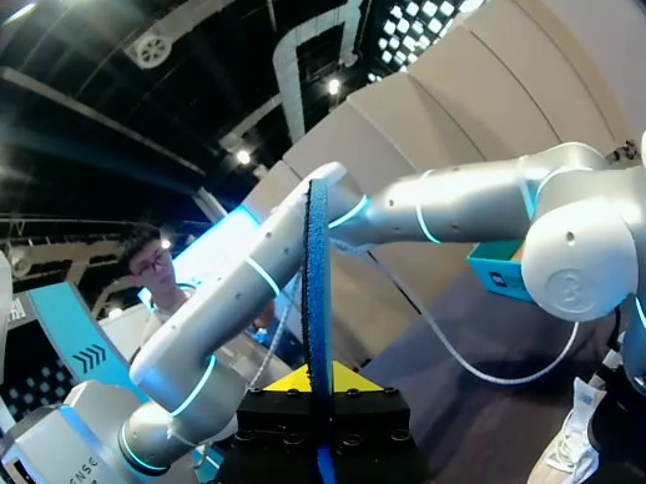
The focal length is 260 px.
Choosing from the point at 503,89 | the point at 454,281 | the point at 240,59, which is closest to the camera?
the point at 454,281

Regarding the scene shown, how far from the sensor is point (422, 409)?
53.0 centimetres

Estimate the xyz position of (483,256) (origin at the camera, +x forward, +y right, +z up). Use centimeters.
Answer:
(72.0, 50.6, -3.5)

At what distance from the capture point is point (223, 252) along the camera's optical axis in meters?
1.795

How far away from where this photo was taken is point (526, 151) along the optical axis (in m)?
1.763

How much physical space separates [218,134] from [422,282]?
5113mm

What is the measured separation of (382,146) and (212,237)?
1.391 metres

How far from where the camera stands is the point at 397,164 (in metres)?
1.808

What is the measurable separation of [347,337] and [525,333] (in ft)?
5.888

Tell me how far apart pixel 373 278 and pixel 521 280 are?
150.2 cm

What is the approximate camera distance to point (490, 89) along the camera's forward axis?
1.682m

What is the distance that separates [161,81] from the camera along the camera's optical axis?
2906mm

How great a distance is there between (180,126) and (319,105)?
10.816 ft

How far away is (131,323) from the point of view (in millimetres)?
2347

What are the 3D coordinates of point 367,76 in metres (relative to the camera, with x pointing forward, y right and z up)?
(5.140, 0.994, 3.834)

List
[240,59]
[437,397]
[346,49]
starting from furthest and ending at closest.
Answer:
[346,49], [240,59], [437,397]

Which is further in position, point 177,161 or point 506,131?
point 177,161

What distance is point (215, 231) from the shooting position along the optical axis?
1.798m

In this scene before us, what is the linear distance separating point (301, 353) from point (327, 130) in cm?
184.3

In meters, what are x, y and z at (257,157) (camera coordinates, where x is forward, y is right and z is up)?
(6.189, -1.618, 2.118)

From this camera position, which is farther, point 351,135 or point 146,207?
point 146,207

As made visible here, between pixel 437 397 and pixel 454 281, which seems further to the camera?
pixel 454 281

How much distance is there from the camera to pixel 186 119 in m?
4.026
